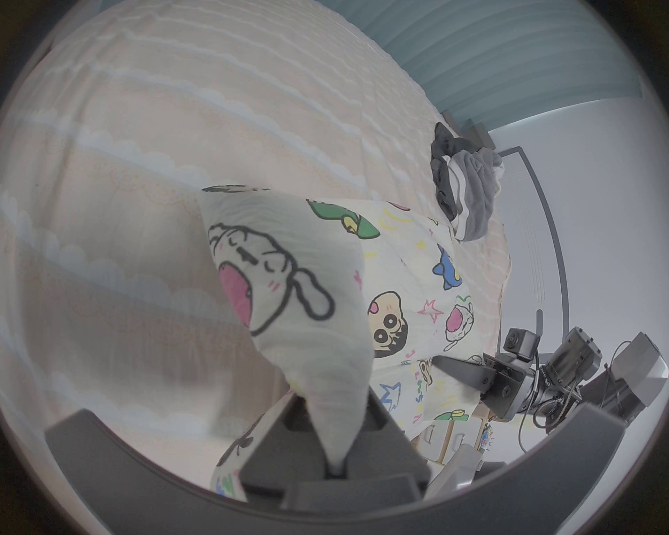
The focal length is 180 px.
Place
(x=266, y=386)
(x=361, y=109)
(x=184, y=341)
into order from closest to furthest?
(x=184, y=341), (x=266, y=386), (x=361, y=109)

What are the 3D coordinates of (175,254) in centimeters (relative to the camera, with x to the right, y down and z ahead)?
(-9.2, -0.7, 8.4)

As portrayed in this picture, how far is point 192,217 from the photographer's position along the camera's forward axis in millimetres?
92

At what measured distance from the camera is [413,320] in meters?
0.131

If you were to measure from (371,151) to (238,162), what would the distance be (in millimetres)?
178

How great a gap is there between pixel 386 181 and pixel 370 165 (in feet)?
0.108

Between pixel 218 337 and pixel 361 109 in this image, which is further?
pixel 361 109

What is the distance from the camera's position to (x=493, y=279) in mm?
641

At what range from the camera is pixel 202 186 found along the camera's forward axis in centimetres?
9.6

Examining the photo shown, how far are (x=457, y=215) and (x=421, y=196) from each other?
0.526ft

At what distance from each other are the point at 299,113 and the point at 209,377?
241mm

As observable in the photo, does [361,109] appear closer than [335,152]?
No

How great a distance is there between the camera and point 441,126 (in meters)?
0.502

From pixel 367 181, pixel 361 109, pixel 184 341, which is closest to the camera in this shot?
pixel 184 341

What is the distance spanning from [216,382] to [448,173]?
0.518 metres

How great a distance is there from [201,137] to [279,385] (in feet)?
0.602

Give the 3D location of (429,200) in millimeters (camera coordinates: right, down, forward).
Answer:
(185, -130, 313)

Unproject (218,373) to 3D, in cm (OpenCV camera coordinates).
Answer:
(-6.9, 6.3, 8.7)

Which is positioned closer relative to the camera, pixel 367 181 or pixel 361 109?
pixel 367 181

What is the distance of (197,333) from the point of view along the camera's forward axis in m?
0.085

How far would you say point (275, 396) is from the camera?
105mm

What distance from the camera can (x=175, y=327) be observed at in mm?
78

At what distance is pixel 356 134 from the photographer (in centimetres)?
20.4
